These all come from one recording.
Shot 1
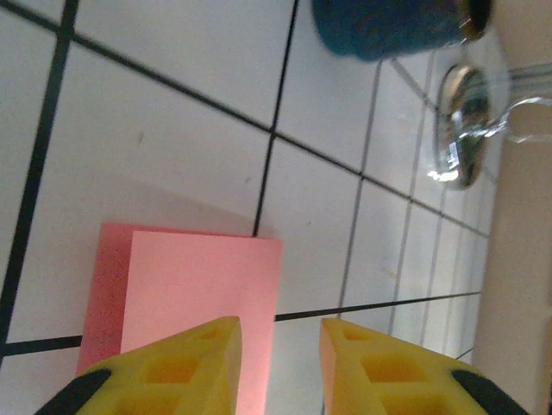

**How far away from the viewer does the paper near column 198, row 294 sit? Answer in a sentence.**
The estimated depth of the paper near column 198, row 294 from the camera is 5.6 in.

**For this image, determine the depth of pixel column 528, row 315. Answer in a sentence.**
The distance from the camera to pixel column 528, row 315 comes out to 23.9 in.

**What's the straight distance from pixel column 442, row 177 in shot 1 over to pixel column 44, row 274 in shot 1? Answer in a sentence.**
As the crow flies, pixel column 442, row 177 in shot 1 to pixel column 44, row 274 in shot 1 is 15.2 in.

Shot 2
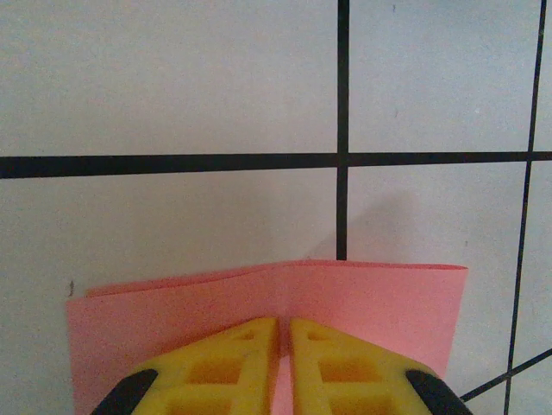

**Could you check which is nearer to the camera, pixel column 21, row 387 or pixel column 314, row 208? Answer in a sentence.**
Between pixel column 21, row 387 and pixel column 314, row 208, the one closer to the camera is pixel column 21, row 387.

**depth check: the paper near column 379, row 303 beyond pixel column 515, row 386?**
No.

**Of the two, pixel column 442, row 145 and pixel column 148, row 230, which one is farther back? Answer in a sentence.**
Of pixel column 442, row 145 and pixel column 148, row 230, the more remote from the camera is pixel column 442, row 145.

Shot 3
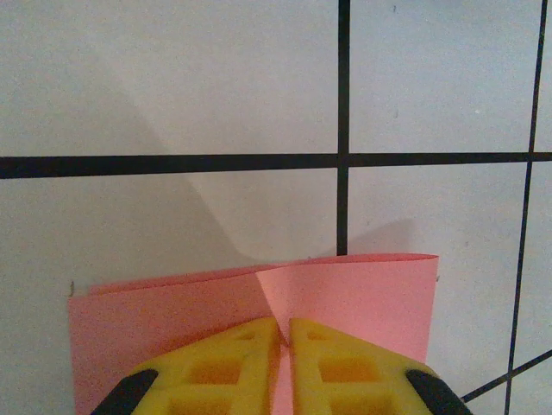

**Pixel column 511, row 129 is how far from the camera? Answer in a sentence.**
The distance between the lens and pixel column 511, row 129 is 5.2 in.

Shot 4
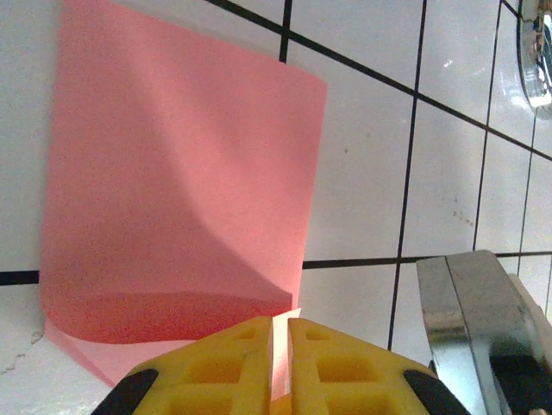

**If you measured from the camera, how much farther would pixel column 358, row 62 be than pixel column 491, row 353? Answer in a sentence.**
From the camera, pixel column 358, row 62 is more distant than pixel column 491, row 353 by 3.9 in.

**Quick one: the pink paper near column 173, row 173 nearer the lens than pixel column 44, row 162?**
No.

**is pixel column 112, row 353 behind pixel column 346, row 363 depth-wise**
Yes.

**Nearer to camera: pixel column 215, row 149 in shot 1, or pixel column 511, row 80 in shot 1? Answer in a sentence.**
Between pixel column 215, row 149 in shot 1 and pixel column 511, row 80 in shot 1, the one closer to the camera is pixel column 215, row 149 in shot 1.

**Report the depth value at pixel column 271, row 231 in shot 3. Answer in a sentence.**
The camera is separated from pixel column 271, row 231 in shot 3 by 3.5 in.

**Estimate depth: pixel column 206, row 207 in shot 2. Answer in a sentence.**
The range from the camera to pixel column 206, row 207 in shot 2 is 3.2 in.

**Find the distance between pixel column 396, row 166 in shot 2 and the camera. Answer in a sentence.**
Pixel column 396, row 166 in shot 2 sits 4.2 in from the camera.

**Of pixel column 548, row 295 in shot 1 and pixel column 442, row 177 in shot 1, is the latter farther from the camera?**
No.

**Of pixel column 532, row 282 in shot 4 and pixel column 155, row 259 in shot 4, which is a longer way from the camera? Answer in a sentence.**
Of pixel column 532, row 282 in shot 4 and pixel column 155, row 259 in shot 4, the more remote from the camera is pixel column 532, row 282 in shot 4.

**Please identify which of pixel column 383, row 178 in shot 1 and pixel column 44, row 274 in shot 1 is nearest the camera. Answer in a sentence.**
For pixel column 383, row 178 in shot 1 versus pixel column 44, row 274 in shot 1, closer to the camera is pixel column 44, row 274 in shot 1.

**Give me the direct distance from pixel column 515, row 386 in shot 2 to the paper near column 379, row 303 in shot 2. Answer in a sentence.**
The distance from pixel column 515, row 386 in shot 2 to the paper near column 379, row 303 in shot 2 is 4.6 in.

